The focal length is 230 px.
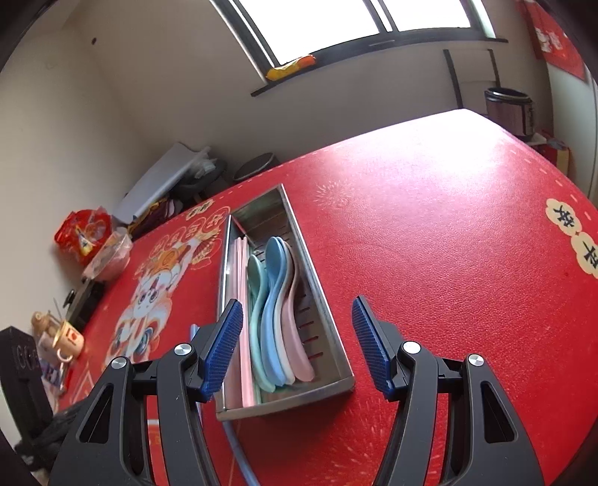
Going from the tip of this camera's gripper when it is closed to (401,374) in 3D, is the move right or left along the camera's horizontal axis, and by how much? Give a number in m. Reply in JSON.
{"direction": "right", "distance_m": 0.035}

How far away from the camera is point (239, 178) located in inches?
42.76

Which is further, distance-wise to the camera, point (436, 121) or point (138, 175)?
point (138, 175)

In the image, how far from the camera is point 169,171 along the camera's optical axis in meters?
1.073

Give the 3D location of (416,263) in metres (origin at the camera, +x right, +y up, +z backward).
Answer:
(0.107, -0.013, -0.184)

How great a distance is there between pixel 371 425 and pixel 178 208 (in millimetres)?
1100

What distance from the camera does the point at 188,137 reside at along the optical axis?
114.4cm

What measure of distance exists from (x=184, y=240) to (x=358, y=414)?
0.471 metres

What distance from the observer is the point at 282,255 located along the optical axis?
22.0 centimetres

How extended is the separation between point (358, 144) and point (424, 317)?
0.366 meters

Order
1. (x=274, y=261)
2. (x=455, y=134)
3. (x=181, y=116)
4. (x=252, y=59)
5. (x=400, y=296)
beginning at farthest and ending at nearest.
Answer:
1. (x=181, y=116)
2. (x=252, y=59)
3. (x=455, y=134)
4. (x=274, y=261)
5. (x=400, y=296)

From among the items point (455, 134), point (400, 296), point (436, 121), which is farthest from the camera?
point (436, 121)

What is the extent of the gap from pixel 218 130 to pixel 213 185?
31.9 cm

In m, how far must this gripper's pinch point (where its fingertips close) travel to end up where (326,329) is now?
0.025

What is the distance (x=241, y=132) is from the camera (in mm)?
1117

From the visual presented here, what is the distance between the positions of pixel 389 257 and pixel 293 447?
18.1 cm

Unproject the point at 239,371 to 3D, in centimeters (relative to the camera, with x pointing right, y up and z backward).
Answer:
(-4.4, -9.8, -16.3)

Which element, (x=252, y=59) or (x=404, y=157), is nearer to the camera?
(x=404, y=157)

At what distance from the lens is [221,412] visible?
0.399 ft

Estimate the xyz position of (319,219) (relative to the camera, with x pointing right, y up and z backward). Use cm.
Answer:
(3.2, 3.8, -29.5)

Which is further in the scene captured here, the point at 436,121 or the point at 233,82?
the point at 233,82

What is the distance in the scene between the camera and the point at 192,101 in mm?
995

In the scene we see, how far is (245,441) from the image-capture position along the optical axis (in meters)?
0.134

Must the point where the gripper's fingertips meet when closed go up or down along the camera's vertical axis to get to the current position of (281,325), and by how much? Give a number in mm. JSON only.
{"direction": "down", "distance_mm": 24}

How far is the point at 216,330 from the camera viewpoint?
0.306 ft

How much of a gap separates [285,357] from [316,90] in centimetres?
115.9

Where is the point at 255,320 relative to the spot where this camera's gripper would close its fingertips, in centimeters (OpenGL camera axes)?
(-3.6, -2.7, -6.8)
